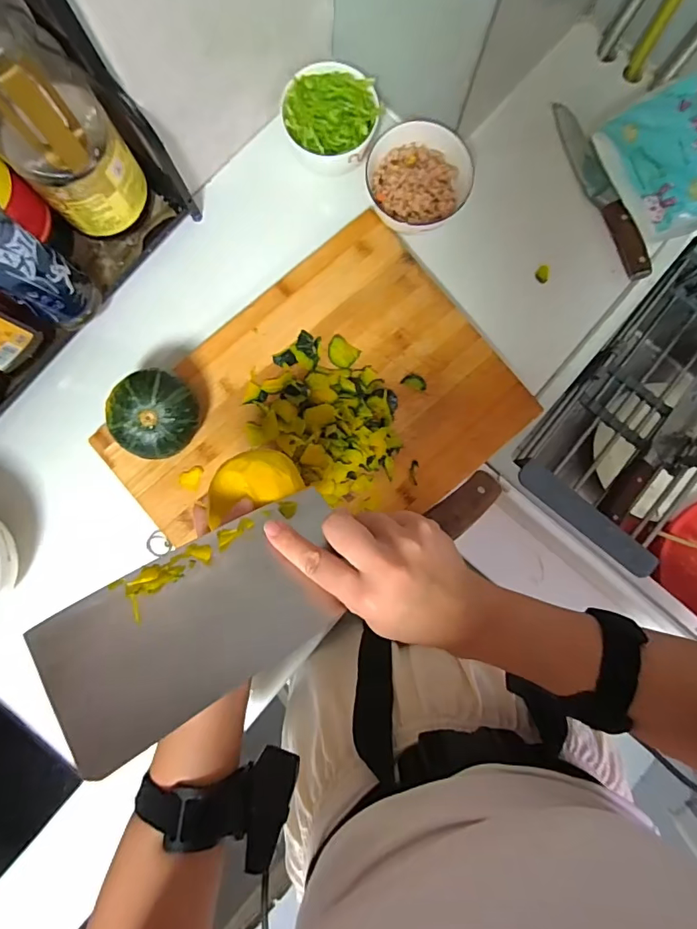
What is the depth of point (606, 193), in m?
0.534
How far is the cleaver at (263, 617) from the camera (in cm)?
30.3
